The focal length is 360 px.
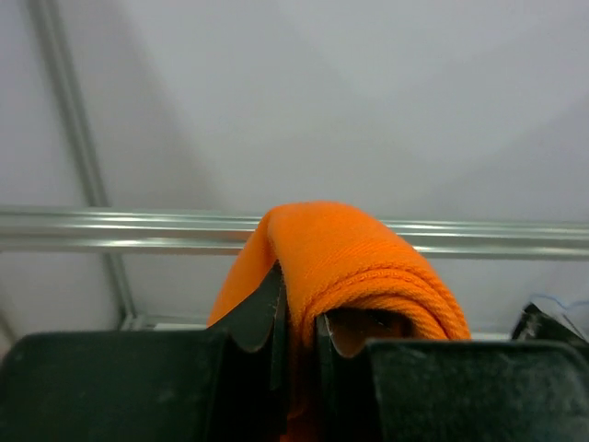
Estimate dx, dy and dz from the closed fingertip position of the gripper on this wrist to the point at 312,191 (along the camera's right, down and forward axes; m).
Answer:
(0.023, -0.074, 0.515)

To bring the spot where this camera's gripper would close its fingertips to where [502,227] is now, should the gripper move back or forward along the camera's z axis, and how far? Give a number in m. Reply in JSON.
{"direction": "forward", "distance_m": 0.215}

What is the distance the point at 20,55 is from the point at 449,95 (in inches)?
23.60

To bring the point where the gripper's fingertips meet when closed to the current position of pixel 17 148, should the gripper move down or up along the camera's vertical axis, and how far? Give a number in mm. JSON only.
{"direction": "up", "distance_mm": 109}

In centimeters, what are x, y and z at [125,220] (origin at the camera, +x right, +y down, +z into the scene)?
(-15.7, -0.1, 32.4)

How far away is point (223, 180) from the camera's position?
0.647m

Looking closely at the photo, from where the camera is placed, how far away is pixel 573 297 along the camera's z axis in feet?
2.781

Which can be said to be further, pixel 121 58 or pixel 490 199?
pixel 490 199

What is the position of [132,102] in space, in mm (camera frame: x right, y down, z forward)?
(-263, -188, 564)

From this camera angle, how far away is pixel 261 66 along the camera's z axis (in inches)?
21.32

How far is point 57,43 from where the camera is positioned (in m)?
0.485

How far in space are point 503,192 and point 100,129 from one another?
0.728 m

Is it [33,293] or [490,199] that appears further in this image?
[490,199]

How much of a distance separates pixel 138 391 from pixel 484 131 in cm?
68.9

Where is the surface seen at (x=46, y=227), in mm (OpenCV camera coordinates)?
(-222, 6, 313)

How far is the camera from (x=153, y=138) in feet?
1.962

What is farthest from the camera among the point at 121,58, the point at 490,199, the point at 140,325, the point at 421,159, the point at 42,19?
the point at 140,325

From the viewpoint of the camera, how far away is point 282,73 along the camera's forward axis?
54.8 cm

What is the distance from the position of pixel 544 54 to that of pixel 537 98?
2.69 inches

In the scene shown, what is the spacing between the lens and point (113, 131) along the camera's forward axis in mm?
588

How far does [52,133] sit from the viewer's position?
0.506 metres

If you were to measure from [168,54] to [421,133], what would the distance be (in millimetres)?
419

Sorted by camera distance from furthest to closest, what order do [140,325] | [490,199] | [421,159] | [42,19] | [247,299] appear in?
[140,325] > [490,199] > [421,159] > [42,19] > [247,299]

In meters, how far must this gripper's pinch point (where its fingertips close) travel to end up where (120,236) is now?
0.238

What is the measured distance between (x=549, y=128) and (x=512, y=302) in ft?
1.425

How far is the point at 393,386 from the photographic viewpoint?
0.101 ft
